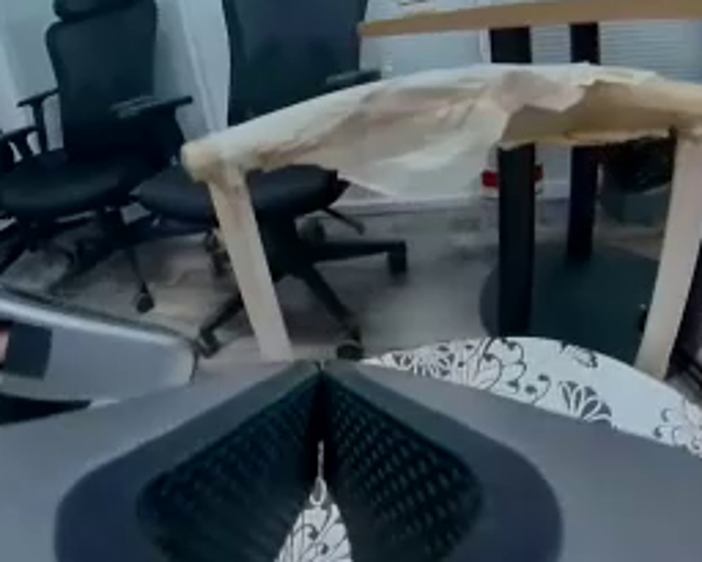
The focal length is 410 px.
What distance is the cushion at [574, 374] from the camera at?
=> 33.0 cm
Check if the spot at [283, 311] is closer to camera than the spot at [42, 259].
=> yes
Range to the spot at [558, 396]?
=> 32.4 cm
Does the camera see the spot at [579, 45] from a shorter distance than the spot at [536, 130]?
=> no
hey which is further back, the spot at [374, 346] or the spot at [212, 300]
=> the spot at [212, 300]
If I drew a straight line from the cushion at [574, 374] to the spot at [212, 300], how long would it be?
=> 114.6 cm
